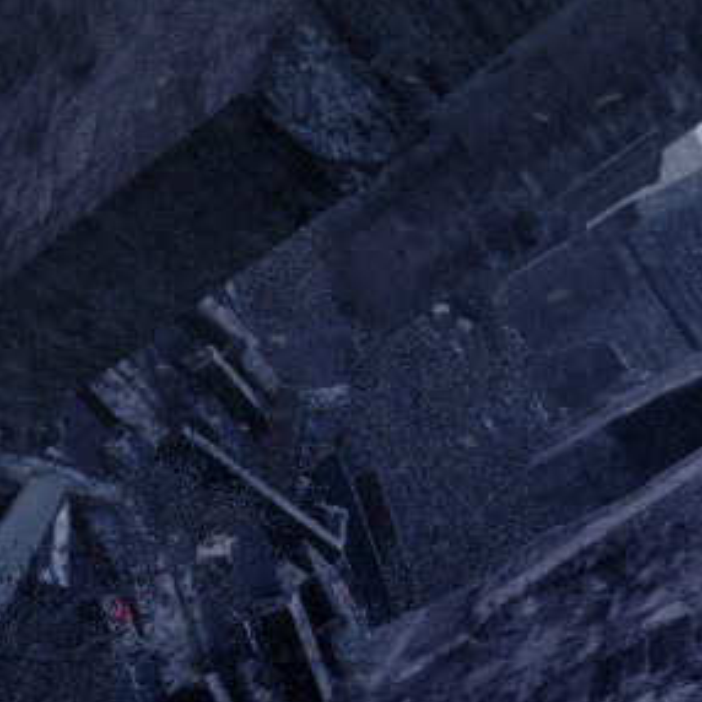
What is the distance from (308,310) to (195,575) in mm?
3147

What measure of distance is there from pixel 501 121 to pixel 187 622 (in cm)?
542

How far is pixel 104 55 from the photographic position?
11.9 feet

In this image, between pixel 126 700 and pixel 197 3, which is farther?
pixel 126 700

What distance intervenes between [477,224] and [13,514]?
5.32 meters

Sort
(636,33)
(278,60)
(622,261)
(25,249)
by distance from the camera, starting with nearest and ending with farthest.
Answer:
(278,60)
(25,249)
(636,33)
(622,261)

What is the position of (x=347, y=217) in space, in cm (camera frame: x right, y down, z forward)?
(0, -143, 817)

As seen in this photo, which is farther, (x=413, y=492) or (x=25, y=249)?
(x=413, y=492)

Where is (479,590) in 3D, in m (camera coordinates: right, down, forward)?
(0.78, 1.39, 4.74)

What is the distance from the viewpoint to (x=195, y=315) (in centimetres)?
532

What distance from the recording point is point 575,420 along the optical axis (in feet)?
41.3

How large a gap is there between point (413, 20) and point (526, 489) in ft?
21.9

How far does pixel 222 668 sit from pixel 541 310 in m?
12.3

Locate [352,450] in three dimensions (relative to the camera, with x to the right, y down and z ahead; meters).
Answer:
(0.04, 0.68, 5.67)

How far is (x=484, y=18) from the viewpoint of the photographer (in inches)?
110

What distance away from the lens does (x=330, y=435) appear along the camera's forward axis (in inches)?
250

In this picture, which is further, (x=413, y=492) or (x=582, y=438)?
(x=582, y=438)

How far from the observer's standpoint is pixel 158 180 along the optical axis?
9.50 feet

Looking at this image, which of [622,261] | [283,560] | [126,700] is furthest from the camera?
[622,261]

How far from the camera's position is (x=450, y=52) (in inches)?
113

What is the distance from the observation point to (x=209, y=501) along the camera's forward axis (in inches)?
169

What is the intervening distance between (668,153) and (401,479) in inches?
1611

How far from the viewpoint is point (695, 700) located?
6.37 feet
